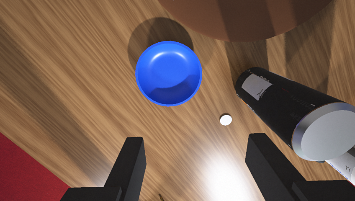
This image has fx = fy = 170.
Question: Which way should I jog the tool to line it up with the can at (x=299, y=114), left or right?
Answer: It's right for the can at (x=299, y=114).

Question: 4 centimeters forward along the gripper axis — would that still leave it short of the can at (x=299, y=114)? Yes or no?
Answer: no

